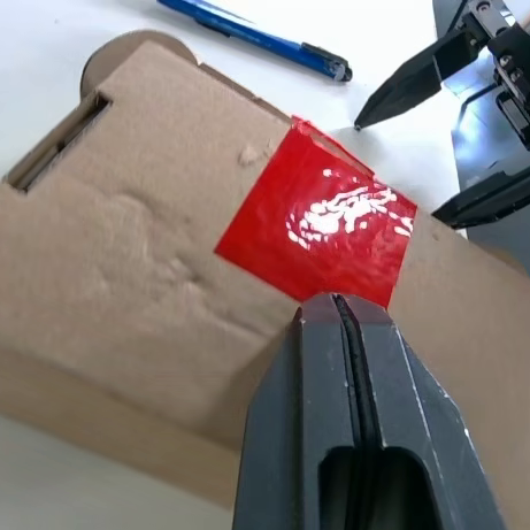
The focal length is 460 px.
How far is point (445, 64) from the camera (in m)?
0.260
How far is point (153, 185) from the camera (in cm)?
10.5
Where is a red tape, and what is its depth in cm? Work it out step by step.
Pixel: (322, 221)
Edges: (256, 184), (399, 271)
Span in pixels = sqrt((399 - 256)^2 + (271 - 184)^2) = 167 px
Physical span ≈ 4.5 cm
Depth = focal length * physical span / span in pixels = 460 * 4.5 / 167 = 12.4 cm
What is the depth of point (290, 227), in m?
0.116
